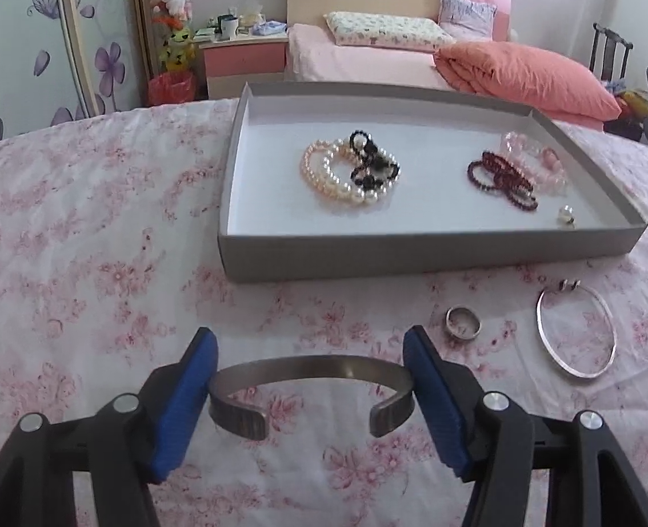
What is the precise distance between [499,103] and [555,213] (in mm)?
158

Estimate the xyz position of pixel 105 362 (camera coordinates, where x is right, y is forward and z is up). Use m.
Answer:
(-0.109, 0.147, -0.051)

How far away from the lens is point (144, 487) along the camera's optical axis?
0.052m

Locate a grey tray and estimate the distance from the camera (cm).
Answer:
(427,250), 18.1 cm

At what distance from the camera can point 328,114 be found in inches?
12.36

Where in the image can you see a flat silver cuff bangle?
[313,370]

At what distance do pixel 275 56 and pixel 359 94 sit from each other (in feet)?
5.262

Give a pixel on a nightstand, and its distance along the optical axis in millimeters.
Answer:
(244, 56), 1574 millimeters

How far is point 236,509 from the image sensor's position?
11.3cm

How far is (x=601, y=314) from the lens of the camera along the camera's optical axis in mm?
183

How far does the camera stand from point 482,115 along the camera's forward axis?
33.1cm

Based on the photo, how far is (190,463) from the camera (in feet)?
0.404

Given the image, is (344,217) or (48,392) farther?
(344,217)

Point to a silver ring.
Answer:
[463,322]

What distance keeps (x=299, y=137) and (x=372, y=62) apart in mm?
1287

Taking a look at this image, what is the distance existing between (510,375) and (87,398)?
0.212 meters

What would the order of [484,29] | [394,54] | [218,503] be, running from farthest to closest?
[484,29] → [394,54] → [218,503]

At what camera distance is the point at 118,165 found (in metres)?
0.258

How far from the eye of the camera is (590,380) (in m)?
0.153

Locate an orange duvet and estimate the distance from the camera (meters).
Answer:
(524, 74), 0.941 meters

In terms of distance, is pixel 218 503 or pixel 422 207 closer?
pixel 218 503

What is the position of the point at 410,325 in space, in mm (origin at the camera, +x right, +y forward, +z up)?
(45, 177, -32)

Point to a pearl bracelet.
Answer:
(342, 176)
